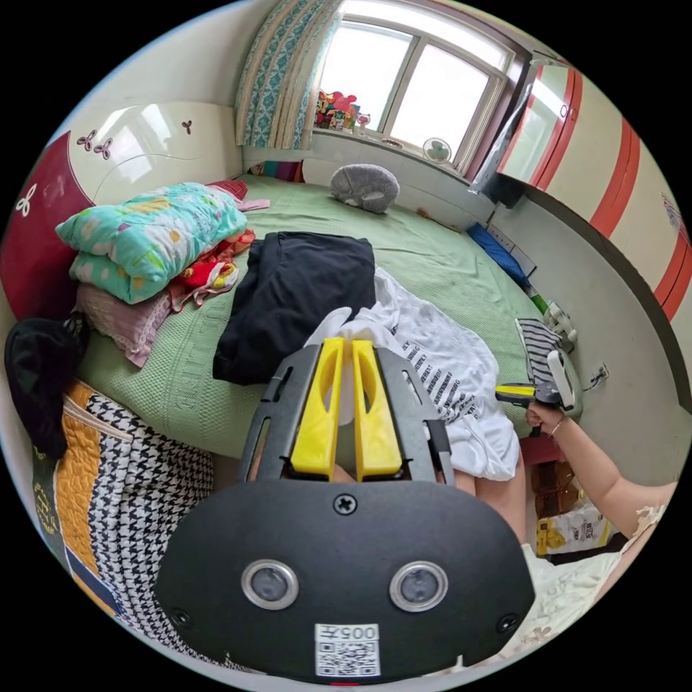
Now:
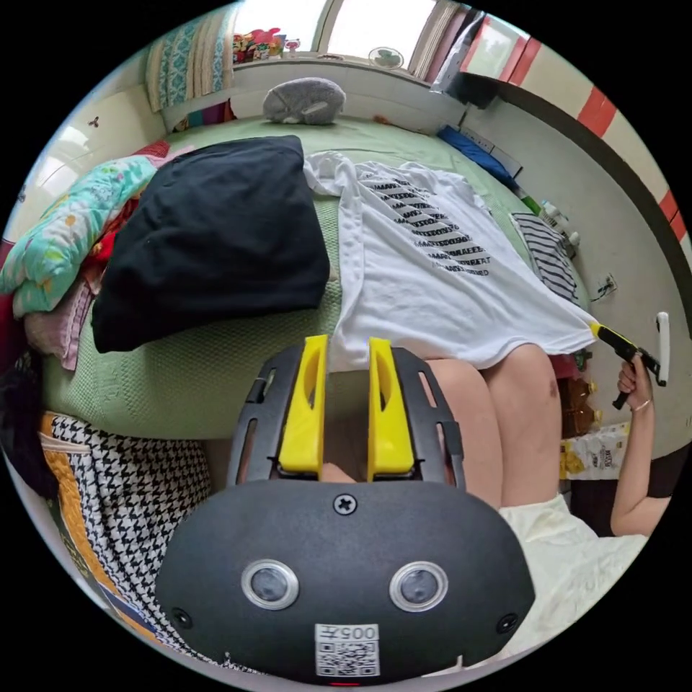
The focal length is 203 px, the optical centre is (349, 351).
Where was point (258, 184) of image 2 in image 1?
[348, 292]
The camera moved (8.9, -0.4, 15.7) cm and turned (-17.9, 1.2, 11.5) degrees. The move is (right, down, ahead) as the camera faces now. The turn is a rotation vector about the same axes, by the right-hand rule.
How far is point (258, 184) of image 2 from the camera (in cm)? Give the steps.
Same point in image 1: (348, 292)
Lens distortion: too large to triangulate
Depth ≈ 23.1 cm
